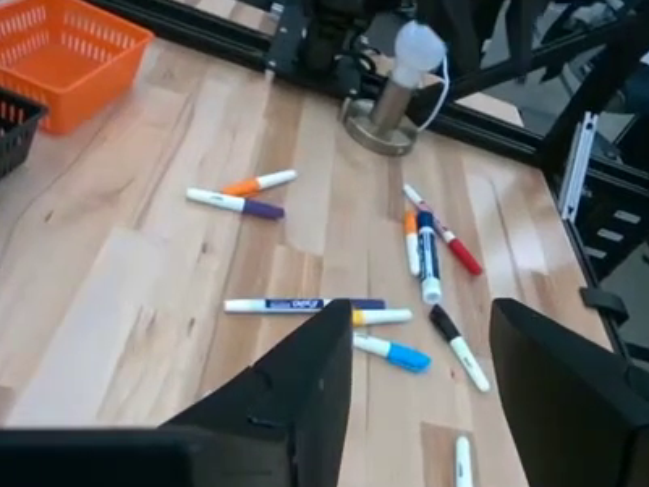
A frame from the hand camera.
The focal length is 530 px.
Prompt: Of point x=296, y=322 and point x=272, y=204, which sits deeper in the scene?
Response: point x=272, y=204

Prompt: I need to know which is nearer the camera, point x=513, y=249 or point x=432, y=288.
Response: point x=432, y=288

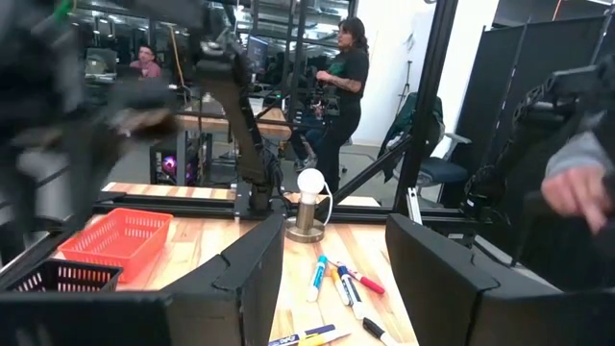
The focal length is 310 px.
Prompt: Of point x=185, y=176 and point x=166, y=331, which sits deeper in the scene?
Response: point x=185, y=176

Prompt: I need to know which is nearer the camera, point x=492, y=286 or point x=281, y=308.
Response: point x=492, y=286

